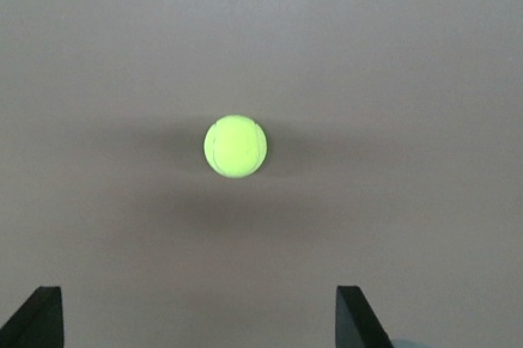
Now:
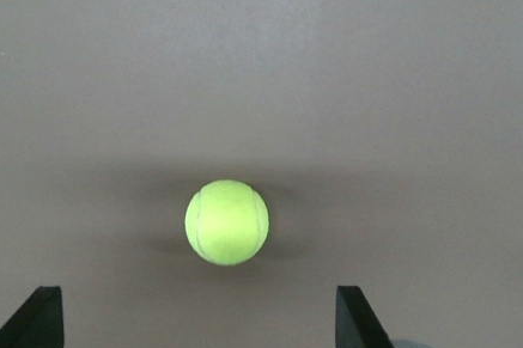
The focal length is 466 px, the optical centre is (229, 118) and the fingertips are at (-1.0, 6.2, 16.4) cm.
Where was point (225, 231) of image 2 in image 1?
[234, 151]
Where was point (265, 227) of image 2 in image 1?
[263, 149]
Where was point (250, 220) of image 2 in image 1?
[253, 144]
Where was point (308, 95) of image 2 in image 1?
[299, 52]
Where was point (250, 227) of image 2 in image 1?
[253, 149]
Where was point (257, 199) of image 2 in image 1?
[258, 129]
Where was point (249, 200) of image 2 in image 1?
[252, 129]
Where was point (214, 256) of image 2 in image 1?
[226, 169]
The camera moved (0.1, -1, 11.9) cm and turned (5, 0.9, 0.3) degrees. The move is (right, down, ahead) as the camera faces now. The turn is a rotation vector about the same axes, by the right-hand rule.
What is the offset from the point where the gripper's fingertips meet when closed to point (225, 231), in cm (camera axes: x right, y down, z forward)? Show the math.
Match in image 1: (234, 151)
Lens distortion: small
With the camera's turn undone = (234, 151) rotated by (-5, -0.9, -0.3) degrees = (227, 192)
Parallax in y = 192 - 231 = -39 px
Pixels from centre = 192 - 118 = 74 px
Depth = (focal length * move down - pixels from centre * move ahead) / parallax = (466 * (-1) - 74 * 11.9) / (-39) = (-466 - 880.6) / (-39) = -1346.6 / (-39) = 34.5 cm
Right of the camera = (x - centre x) * depth / focal length = (225 - 229) * 34.5 / 466 = -0.3 cm
Down from the camera = (y - centre y) * depth / focal length = (231 - 118) * 34.5 / 466 = 8.4 cm
From the fingertips = (right, down, depth) - fingertips = (-0.3, 8.4, 34.5) - (-1.0, 6.2, 16.4) = (0.7, 2.2, 18.1) cm
Would the fingertips close on that exact spot? no
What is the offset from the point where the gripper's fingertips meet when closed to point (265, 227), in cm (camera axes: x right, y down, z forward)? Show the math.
Match in image 1: (263, 149)
Lens distortion: small
With the camera's turn undone = (263, 149) rotated by (-5, -0.9, -0.3) degrees = (256, 190)
Parallax in y = 190 - 227 = -37 px
Pixels from centre = 190 - 118 = 72 px
Depth = (focal length * move down - pixels from centre * move ahead) / parallax = (466 * (-1) - 72 * 11.9) / (-37) = (-466 - 856.8) / (-37) = -1322.8 / (-37) = 35.8 cm
Right of the camera = (x - centre x) * depth / focal length = (265 - 229) * 35.8 / 466 = 2.8 cm
Down from the camera = (y - centre y) * depth / focal length = (227 - 118) * 35.8 / 466 = 8.4 cm
From the fingertips = (right, down, depth) - fingertips = (2.8, 8.4, 35.8) - (-1.0, 6.2, 16.4) = (3.8, 2.2, 19.4) cm
Would the fingertips close on that exact spot? no
